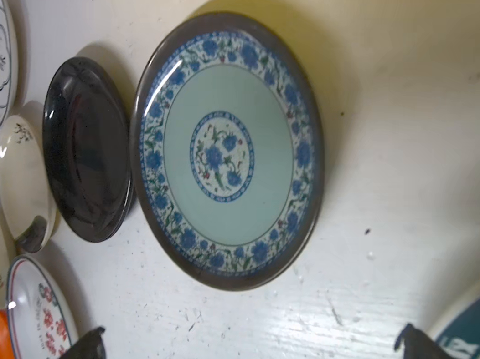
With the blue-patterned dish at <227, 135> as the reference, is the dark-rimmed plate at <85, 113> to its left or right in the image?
left

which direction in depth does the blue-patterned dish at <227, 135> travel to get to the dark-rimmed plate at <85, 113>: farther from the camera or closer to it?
farther

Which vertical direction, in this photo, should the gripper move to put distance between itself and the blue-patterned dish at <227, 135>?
down

